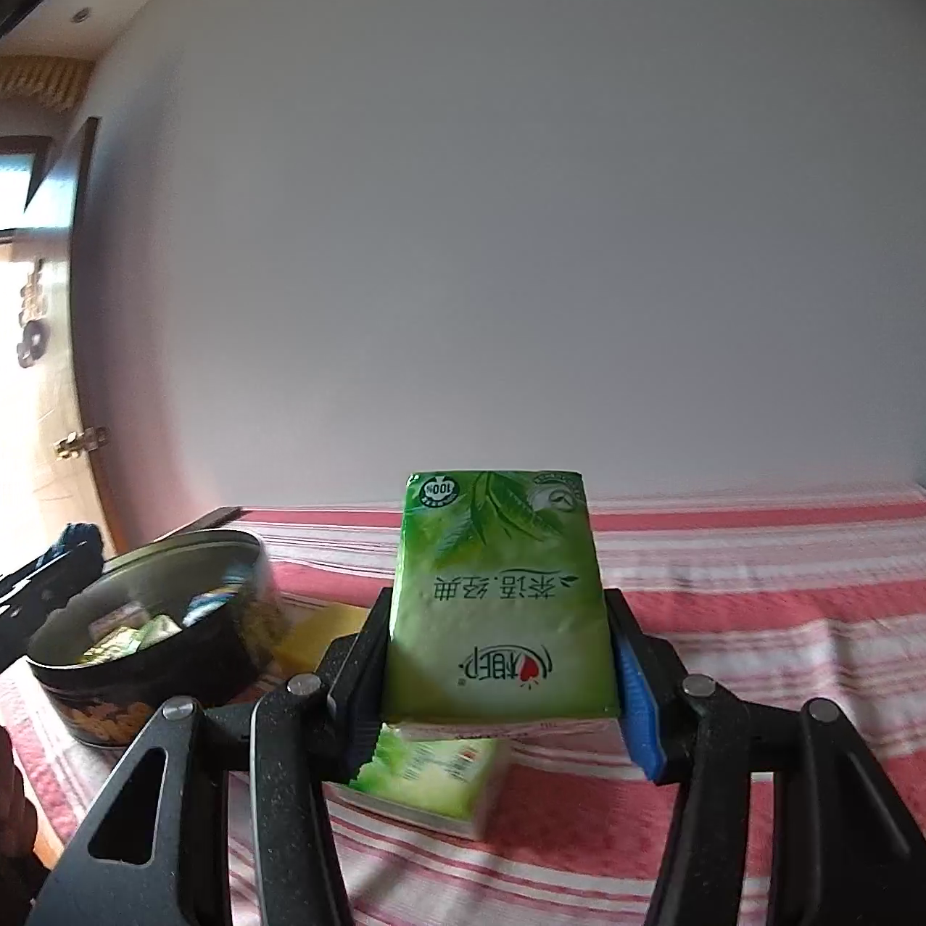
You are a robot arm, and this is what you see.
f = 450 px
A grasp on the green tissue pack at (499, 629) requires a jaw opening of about 4.8 centimetres.
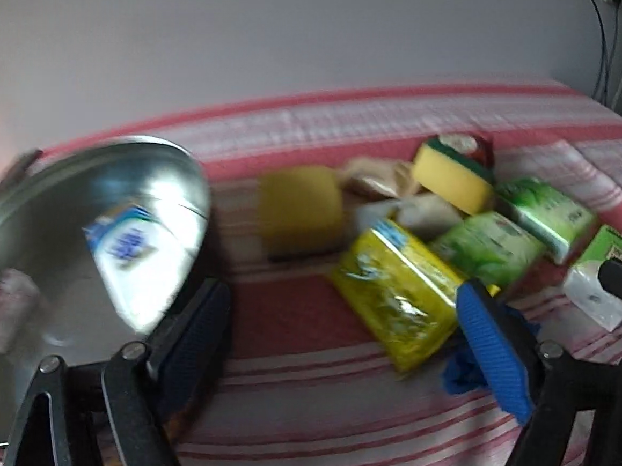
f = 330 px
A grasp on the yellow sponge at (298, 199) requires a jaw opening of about 5.3 centimetres.
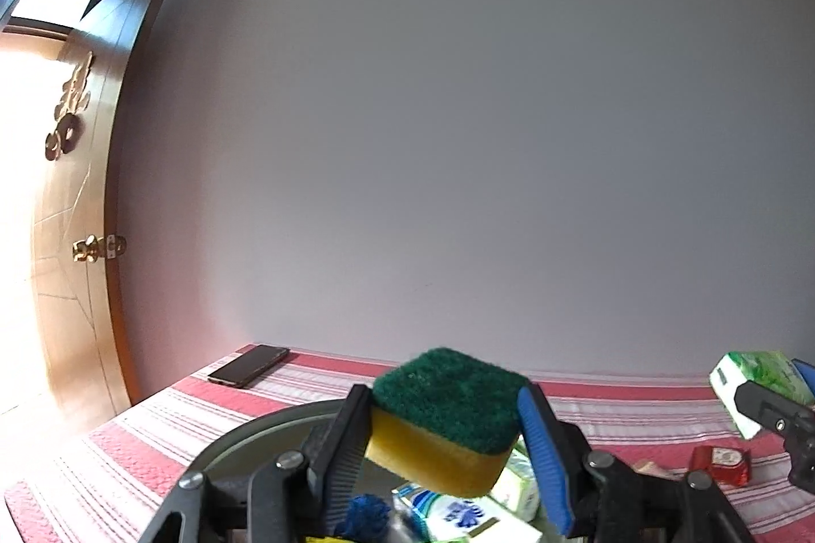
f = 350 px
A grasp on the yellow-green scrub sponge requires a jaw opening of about 4.8 centimetres.
